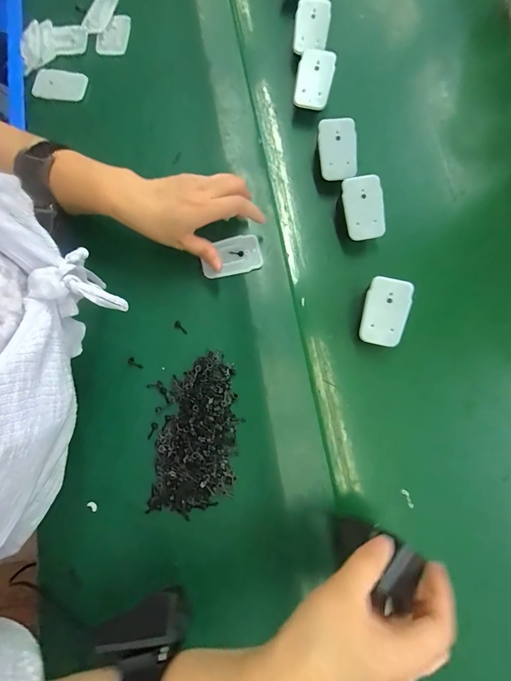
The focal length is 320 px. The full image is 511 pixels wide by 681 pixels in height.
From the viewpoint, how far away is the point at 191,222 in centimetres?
30.3

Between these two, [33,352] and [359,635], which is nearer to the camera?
[33,352]

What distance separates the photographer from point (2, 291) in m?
0.20

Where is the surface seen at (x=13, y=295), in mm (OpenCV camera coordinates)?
(-165, -31, 203)

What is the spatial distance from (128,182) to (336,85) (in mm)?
705

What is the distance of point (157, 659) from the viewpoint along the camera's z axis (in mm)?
237

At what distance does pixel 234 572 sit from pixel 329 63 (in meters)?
0.56

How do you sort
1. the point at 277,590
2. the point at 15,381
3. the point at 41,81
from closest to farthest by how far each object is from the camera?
the point at 15,381 < the point at 277,590 < the point at 41,81

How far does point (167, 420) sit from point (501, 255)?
70.2 centimetres

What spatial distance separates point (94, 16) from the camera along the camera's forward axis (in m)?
0.39

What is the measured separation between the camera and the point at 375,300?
33.3cm

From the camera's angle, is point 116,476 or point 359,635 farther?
point 116,476

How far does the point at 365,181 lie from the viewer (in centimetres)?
34.4

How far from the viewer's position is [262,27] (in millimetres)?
488

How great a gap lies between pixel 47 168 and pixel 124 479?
31.7cm

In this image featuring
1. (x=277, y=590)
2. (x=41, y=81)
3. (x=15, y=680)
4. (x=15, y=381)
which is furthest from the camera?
(x=41, y=81)

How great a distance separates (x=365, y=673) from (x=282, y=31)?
26.99 inches

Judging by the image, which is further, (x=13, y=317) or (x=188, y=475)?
(x=188, y=475)

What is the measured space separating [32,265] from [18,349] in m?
0.07

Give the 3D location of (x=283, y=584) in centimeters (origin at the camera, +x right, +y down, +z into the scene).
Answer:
(2.3, 21.8, 30.1)

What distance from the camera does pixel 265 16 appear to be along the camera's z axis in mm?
475

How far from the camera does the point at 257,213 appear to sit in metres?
0.33

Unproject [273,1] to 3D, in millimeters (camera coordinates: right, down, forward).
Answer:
(25, -505, 443)
